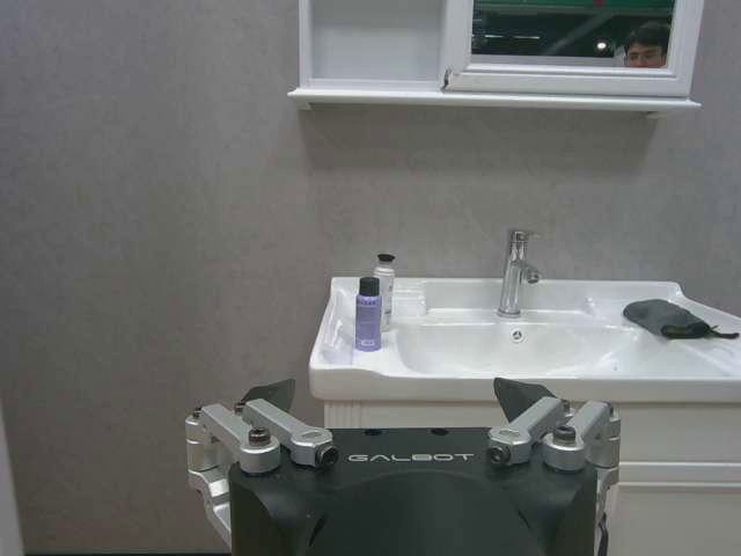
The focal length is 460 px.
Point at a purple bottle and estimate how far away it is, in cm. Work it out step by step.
Location: (368, 314)
Edge pixels: (368, 277), (368, 351)
Span in the image = 351 − 277 = 74 px
True span ≈ 12.7 cm
Depth = focal length × true span ÷ span in the image = 460 × 12.7 ÷ 74 = 78.9 cm
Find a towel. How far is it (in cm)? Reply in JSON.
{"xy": [665, 317], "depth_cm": 88.2}
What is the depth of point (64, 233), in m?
1.021
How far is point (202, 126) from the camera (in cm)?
97.9
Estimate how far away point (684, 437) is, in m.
0.638
